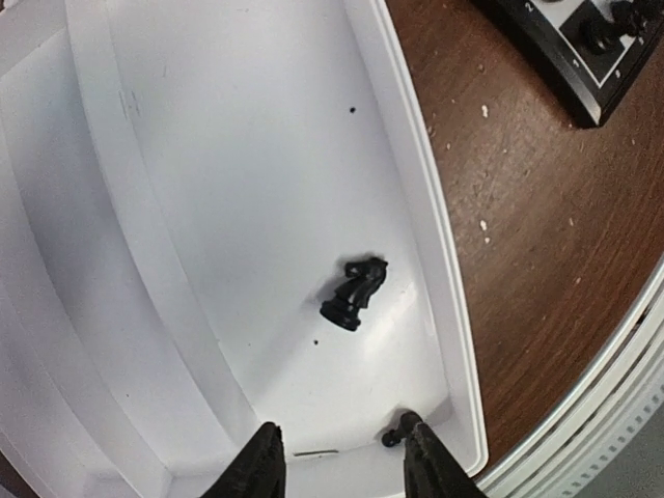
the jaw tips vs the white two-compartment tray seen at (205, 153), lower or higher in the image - Lower.
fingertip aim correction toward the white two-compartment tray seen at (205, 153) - 56 mm left and 72 mm up.
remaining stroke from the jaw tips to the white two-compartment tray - 70 mm.
